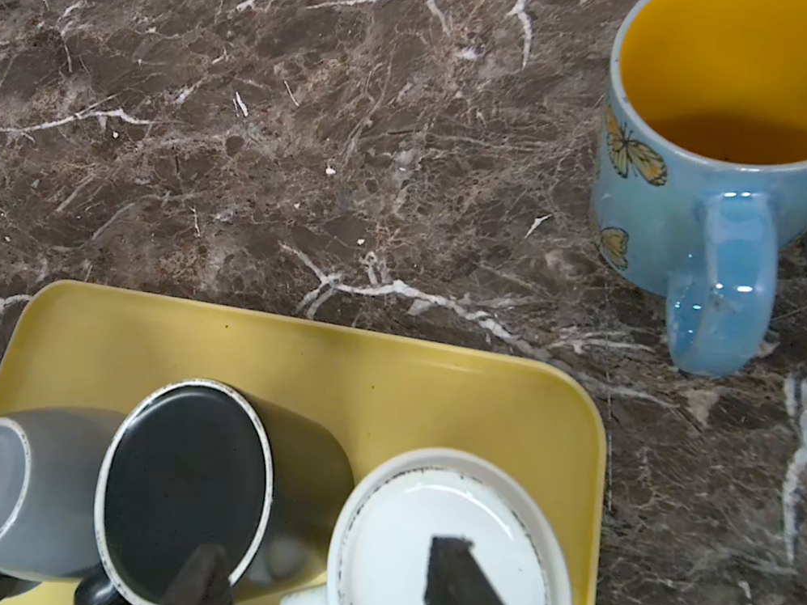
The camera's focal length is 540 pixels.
Question: From the camera's angle, does the tilted grey mug at (25, 493) head right if it's pushed away from the black mug at (184, 493)?
Answer: No

Question: Someone sees this photo reflected in a mirror. Which half, left or right, should they look at to find the tilted grey mug at (25, 493)?
Answer: Right

Question: Which word, right or left, makes 'the black mug at (184, 493) is not to the ___ of the gripper' true from the camera's view?
Answer: Right

